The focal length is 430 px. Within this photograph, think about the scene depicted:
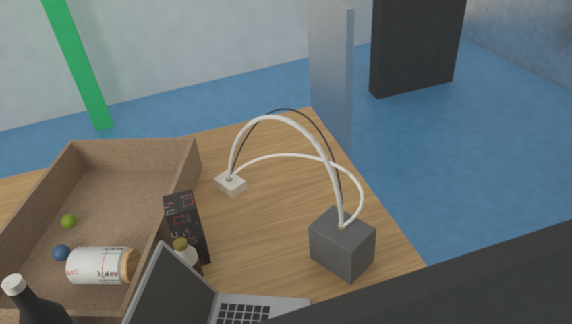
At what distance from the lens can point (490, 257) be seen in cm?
29.6

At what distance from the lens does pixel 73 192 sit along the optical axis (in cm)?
131.1

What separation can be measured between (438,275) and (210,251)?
865 millimetres

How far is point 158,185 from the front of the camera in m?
1.303

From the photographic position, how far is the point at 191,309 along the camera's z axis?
0.883 meters

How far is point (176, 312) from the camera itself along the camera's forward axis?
84.5 centimetres

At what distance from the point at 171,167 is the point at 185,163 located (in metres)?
0.175

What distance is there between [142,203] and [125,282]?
0.969 ft

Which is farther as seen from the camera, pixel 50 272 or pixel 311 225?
pixel 50 272

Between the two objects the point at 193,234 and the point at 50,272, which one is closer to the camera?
the point at 193,234

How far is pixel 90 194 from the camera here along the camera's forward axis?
1295 mm

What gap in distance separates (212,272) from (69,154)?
625 millimetres

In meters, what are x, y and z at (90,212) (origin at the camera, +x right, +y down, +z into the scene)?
(-0.566, 0.147, 1.231)

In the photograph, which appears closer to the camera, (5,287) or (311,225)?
(5,287)

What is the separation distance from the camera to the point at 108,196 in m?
1.281

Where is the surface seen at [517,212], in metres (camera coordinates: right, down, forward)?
(1.173, 0.254, 2.156)

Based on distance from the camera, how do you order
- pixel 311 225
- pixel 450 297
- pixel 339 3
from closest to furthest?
pixel 450 297 < pixel 311 225 < pixel 339 3

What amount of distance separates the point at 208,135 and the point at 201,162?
0.184m

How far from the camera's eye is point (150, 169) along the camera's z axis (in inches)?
53.72

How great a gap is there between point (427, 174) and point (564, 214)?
0.684m

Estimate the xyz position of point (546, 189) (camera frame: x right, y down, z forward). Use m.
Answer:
(1.384, 0.145, 2.268)

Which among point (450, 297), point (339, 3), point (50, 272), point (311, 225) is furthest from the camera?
point (339, 3)

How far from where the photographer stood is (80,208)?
49.13 inches
